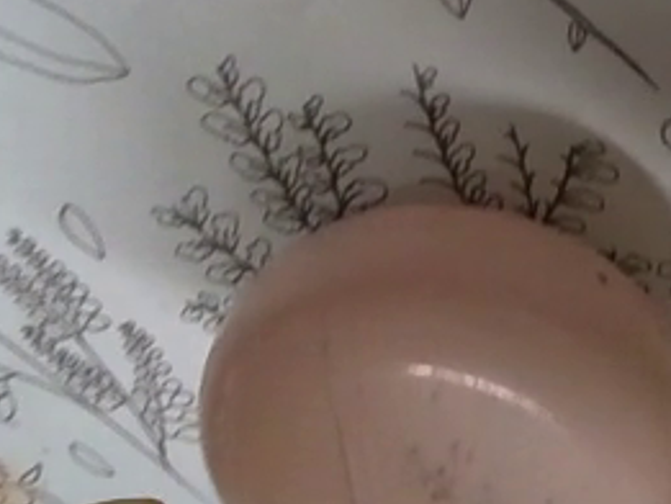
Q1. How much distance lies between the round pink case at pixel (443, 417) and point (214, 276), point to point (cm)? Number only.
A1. 3.5

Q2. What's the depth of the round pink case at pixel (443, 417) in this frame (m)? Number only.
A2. 0.090

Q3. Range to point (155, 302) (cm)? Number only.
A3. 11.8

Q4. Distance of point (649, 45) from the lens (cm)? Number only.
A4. 8.4

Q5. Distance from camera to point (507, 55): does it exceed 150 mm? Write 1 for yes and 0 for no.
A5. 0

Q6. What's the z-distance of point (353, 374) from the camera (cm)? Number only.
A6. 9.0

